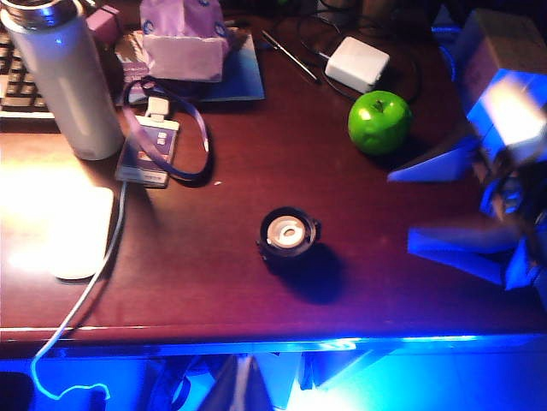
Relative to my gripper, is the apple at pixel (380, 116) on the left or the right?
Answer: Looks like right.
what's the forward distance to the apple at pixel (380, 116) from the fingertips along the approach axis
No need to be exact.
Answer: Roughly 42 centimetres.
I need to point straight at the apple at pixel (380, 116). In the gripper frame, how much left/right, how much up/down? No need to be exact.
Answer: It's 13 centimetres right and 6 centimetres down in the gripper's frame.
